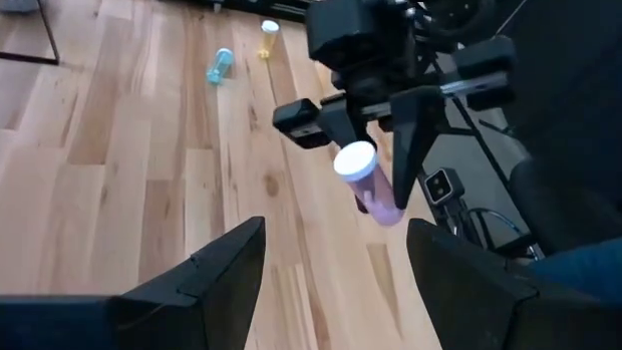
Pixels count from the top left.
How far does the camera sit from the spot at (114, 29), in metres?
Answer:
It's 0.50m away.
Is the spot at (598, 223) set back farther from the camera than the spot at (606, 42)? (Y/N)
Answer:
N
How far from the camera would you say the spot at (426, 136) is, in metres?
Answer:
Estimated at 0.26m.
I want to know how far the spot at (606, 42) is from the spot at (114, 29). [metres]
Answer:
2.04m
Can you tell how far the spot at (69, 148) is from the camera, in metres?
Answer:
Its depth is about 0.37m.
What's the range from the camera to the spot at (81, 221), in metres?
Answer:
Around 0.33m.
